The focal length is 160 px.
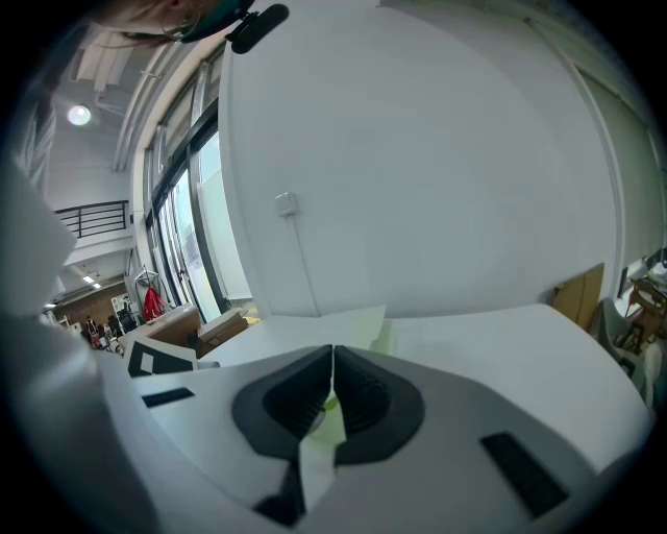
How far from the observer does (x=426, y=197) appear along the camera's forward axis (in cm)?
44.8

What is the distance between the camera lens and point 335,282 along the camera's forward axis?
2.063 ft

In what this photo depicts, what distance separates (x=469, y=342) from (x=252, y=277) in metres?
0.904

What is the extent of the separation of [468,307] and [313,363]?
2.084 ft

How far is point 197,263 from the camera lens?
1499mm

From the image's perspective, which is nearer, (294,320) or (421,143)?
(421,143)

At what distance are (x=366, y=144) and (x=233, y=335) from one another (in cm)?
105.7

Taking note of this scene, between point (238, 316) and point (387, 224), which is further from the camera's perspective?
point (238, 316)

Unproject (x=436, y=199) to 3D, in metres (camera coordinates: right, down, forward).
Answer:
(0.329, -0.223, 0.439)

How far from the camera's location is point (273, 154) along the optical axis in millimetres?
585

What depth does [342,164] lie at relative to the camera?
20.08 inches

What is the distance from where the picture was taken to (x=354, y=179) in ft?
1.676

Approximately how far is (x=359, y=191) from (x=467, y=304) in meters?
0.567

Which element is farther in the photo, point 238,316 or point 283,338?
point 238,316

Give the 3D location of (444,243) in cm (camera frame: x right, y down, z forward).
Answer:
(36.4, -8.1, 46.0)

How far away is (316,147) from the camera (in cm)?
52.2

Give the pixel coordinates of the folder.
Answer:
[359, 325]

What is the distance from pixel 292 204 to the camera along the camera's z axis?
0.593 meters
